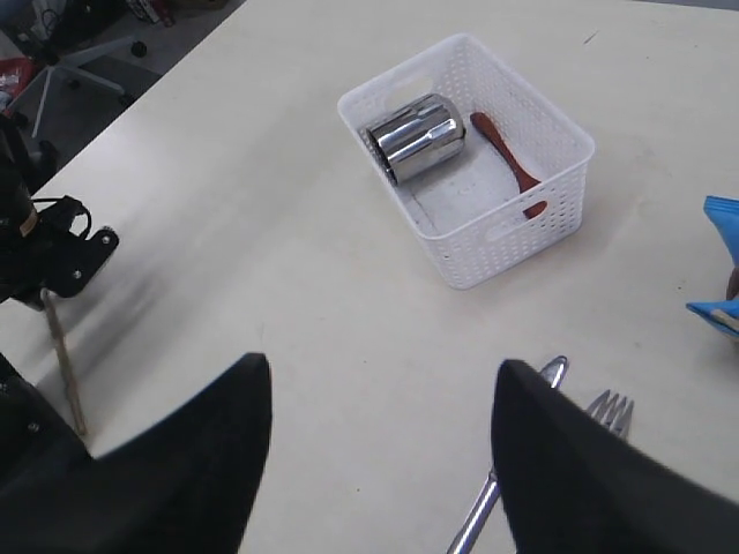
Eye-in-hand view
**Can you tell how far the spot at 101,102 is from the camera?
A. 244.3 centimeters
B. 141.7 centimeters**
A.

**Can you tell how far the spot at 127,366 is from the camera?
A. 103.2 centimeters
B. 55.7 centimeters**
B.

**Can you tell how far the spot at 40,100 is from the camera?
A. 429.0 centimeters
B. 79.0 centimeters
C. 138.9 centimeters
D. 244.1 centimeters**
D.

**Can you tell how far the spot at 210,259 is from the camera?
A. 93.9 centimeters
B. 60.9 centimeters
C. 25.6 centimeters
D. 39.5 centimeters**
B.

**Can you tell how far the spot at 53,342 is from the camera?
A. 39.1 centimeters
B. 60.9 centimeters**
B.

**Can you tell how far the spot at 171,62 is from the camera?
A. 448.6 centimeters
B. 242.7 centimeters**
B.

